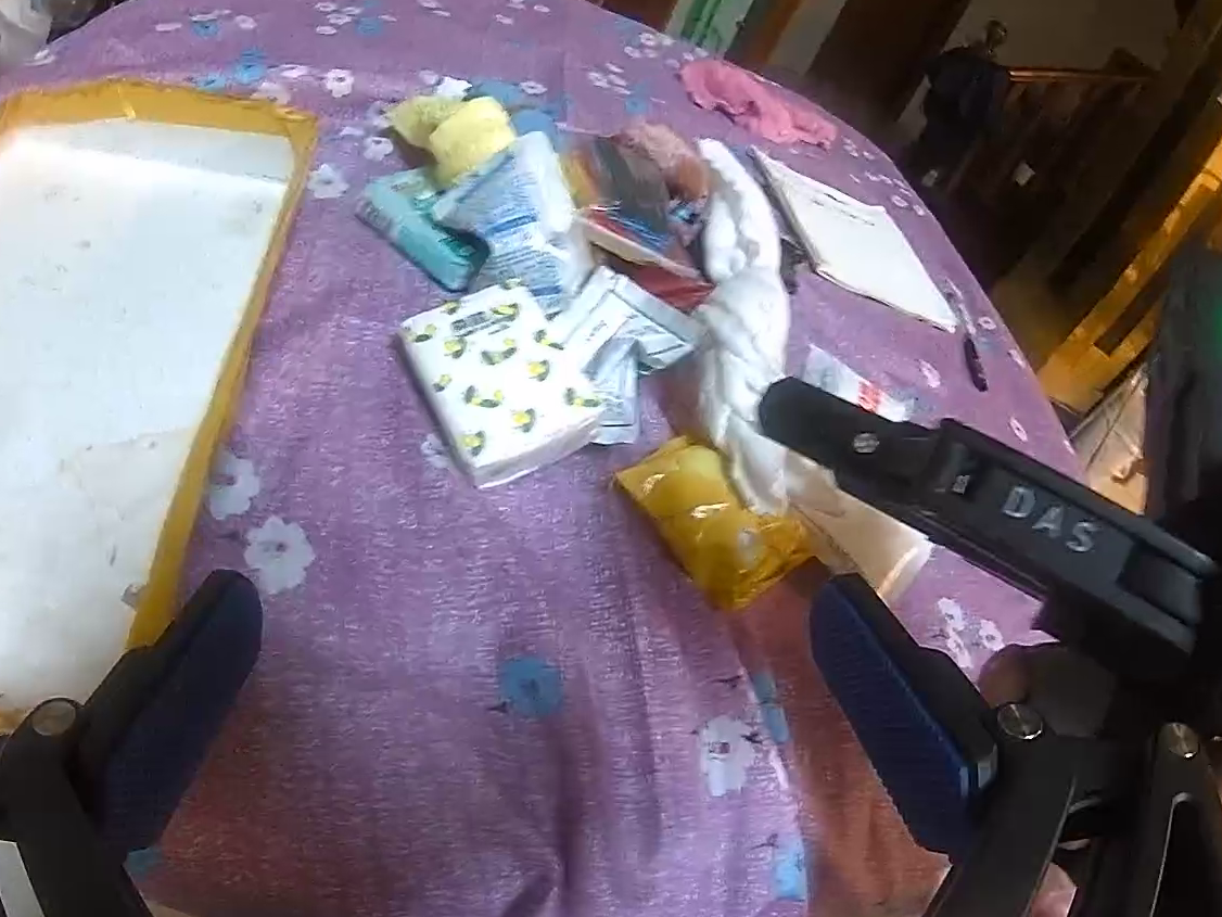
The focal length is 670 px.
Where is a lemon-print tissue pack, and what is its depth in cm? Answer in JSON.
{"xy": [512, 408], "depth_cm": 23.5}
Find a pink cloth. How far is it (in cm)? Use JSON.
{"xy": [717, 85], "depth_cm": 66.4}
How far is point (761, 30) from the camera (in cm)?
128.9
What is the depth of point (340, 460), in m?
0.226
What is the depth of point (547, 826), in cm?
15.7
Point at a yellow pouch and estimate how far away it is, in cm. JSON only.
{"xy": [736, 550], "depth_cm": 22.4}
